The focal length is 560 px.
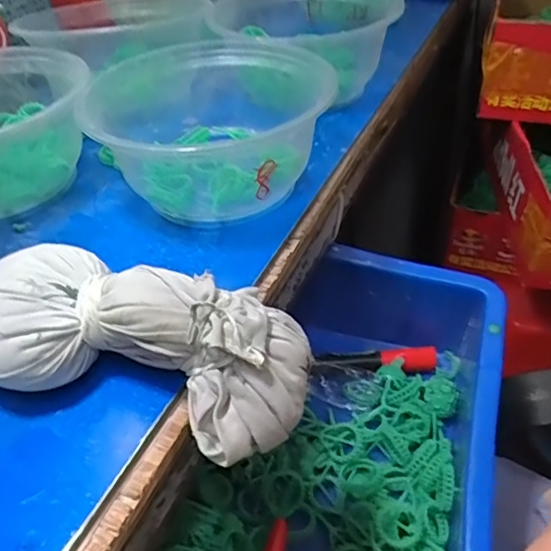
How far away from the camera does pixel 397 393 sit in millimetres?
365

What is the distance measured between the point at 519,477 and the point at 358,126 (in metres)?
0.270

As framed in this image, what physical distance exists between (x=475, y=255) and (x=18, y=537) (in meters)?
0.574

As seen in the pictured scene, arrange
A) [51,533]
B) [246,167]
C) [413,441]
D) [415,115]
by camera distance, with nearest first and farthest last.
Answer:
[51,533]
[246,167]
[413,441]
[415,115]

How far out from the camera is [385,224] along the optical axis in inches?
40.73

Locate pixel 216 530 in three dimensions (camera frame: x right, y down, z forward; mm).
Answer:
(-32, 140, 306)

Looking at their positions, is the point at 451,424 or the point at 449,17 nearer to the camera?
the point at 451,424

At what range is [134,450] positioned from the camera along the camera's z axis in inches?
8.12

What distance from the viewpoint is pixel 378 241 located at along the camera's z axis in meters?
1.070

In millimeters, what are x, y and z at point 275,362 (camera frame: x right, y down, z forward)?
(0, 32, 209)

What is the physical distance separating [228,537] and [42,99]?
0.971 ft

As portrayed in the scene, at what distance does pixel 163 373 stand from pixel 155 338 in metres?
0.025

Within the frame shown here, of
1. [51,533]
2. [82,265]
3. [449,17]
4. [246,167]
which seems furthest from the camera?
[449,17]

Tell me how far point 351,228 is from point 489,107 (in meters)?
0.491

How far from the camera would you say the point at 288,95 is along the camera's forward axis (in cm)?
34.1

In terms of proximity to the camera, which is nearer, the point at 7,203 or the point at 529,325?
the point at 7,203

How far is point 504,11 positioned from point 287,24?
250mm

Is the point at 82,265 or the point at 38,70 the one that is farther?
the point at 38,70

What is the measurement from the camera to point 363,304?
0.401m

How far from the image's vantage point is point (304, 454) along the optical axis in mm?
344

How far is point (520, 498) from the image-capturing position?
1.231 feet

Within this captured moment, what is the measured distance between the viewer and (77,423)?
215mm

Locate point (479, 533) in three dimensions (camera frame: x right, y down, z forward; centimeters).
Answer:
(9.5, 12.0, 26.0)
